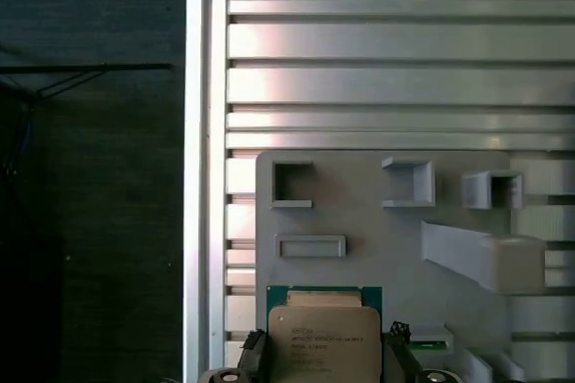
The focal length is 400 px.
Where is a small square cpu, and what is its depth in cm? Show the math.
Pixel: (325, 330)
Edge pixels: (272, 353), (381, 353)
Span in the image = 381 - 272 = 109 px
Real span ≈ 4.1 cm
Distance from the camera = focal length · real span / span in the image = 400 · 4.1 / 109 = 15.0 cm
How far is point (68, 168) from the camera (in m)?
1.193
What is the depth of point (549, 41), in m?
0.344
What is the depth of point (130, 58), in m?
1.203
